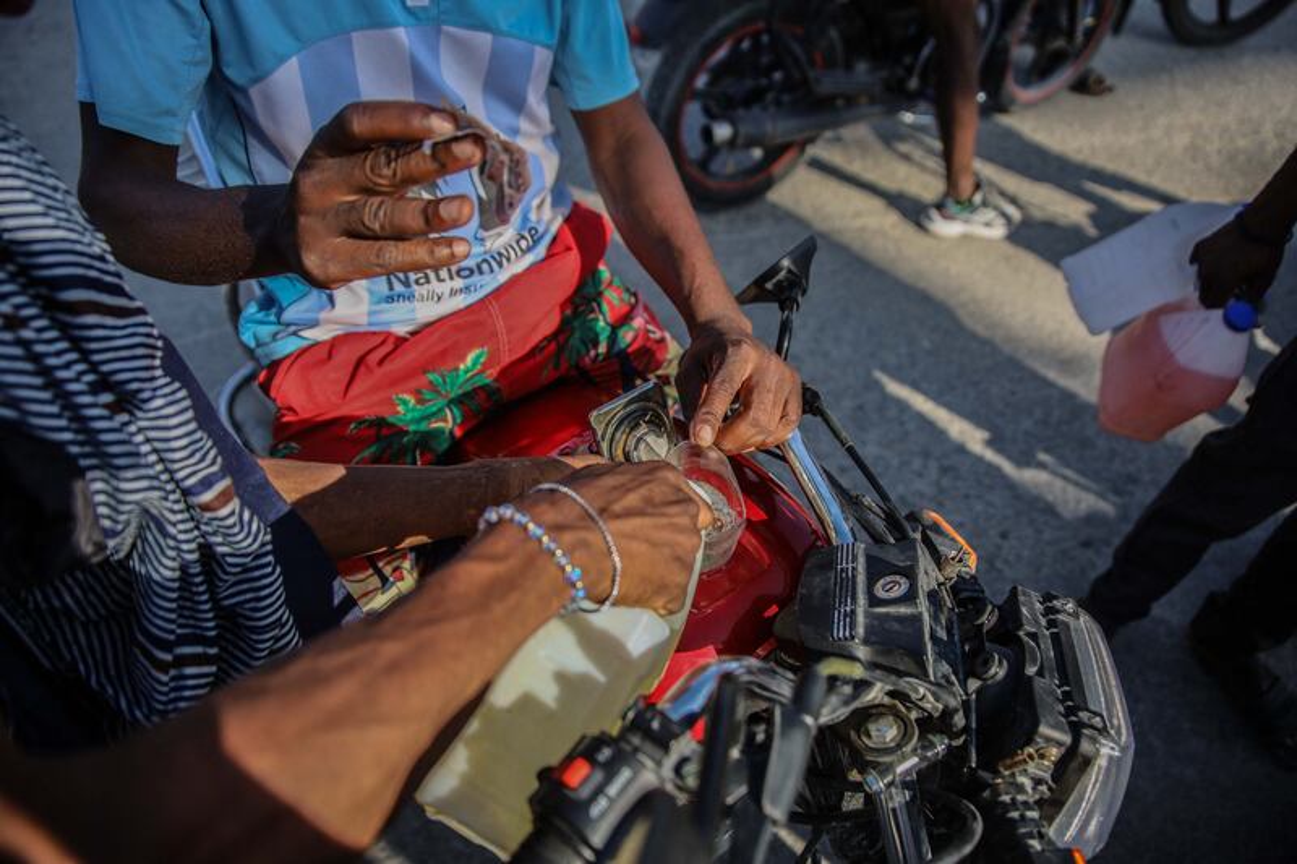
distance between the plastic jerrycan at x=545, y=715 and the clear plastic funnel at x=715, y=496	27.0 centimeters
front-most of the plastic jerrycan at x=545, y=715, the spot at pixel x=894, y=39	the plastic jerrycan at x=545, y=715
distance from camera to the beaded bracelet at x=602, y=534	65.3 centimeters
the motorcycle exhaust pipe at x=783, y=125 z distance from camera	198.3 centimeters
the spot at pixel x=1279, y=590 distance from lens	123.9 centimeters
